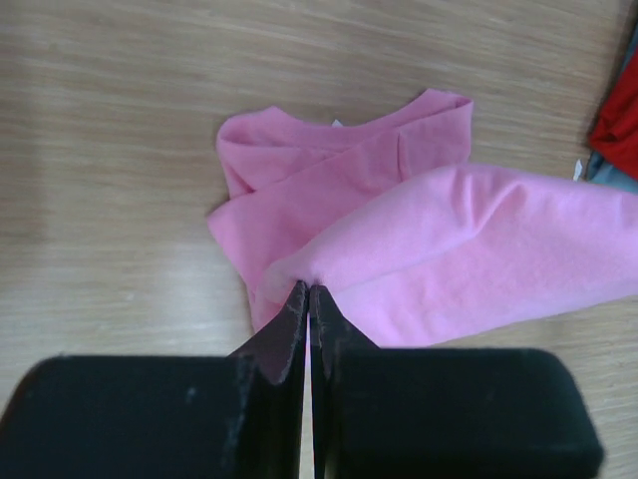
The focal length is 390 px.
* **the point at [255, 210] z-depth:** 0.314 m
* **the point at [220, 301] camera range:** 0.330 m
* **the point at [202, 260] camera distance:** 0.318 m
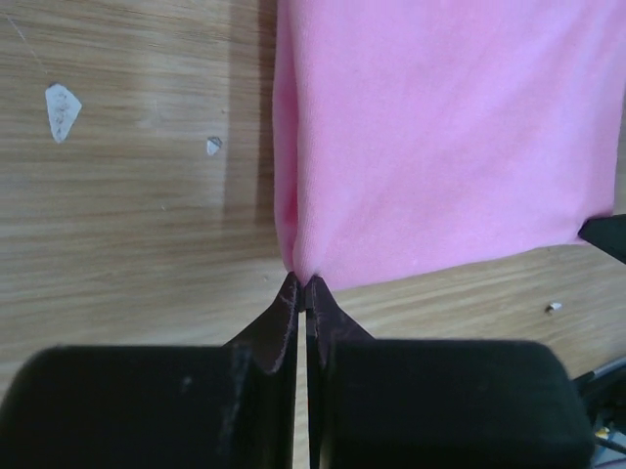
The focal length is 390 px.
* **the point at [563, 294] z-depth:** 0.308 m
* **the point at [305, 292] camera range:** 0.125 m
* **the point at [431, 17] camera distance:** 0.155 m
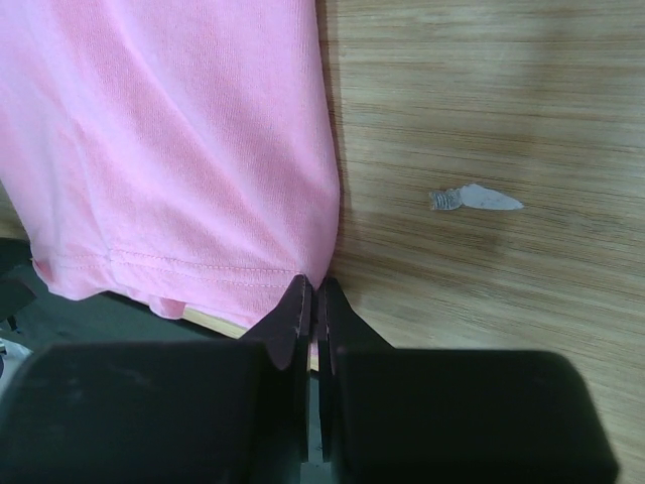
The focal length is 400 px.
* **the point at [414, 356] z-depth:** 0.034 m
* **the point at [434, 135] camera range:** 0.109 m
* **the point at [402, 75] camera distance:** 0.105 m
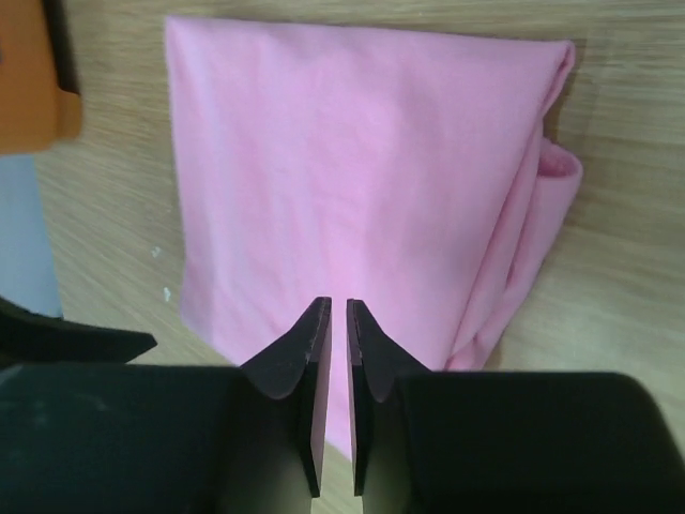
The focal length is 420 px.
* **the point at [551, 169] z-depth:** 0.158 m
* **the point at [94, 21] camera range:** 0.366 m
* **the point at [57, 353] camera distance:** 0.275 m
